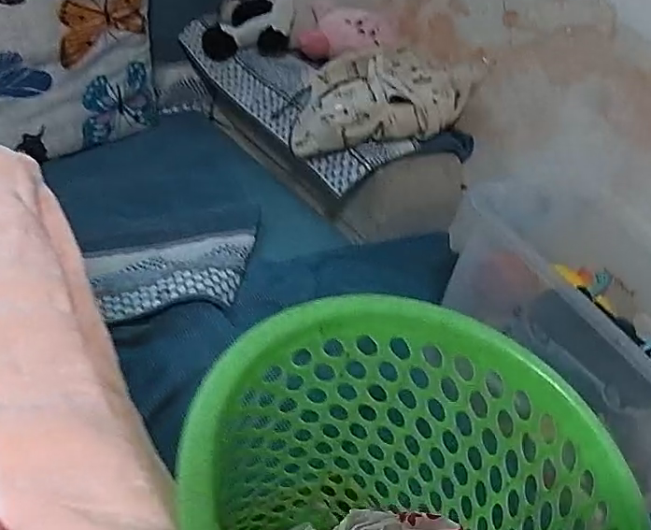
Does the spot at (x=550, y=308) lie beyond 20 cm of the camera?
yes
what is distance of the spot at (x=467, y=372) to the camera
36.3 cm
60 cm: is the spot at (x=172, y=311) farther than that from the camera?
yes
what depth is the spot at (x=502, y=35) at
92.2 cm
